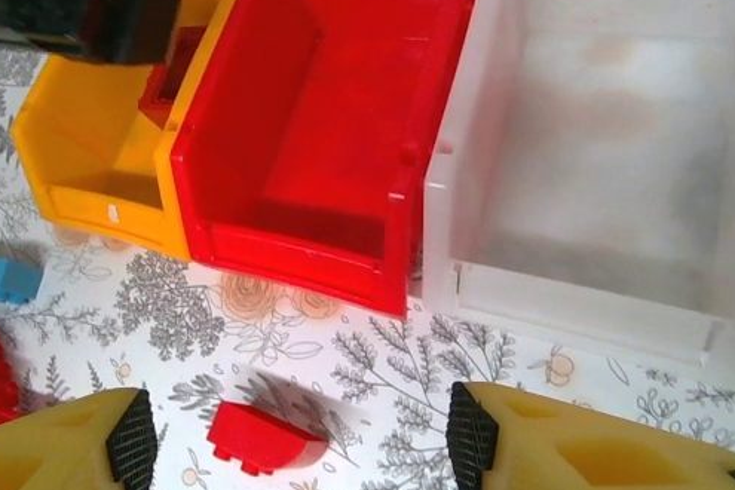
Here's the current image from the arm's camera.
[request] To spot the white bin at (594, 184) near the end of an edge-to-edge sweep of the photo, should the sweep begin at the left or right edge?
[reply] left
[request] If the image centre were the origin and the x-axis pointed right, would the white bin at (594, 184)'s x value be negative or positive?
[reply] positive
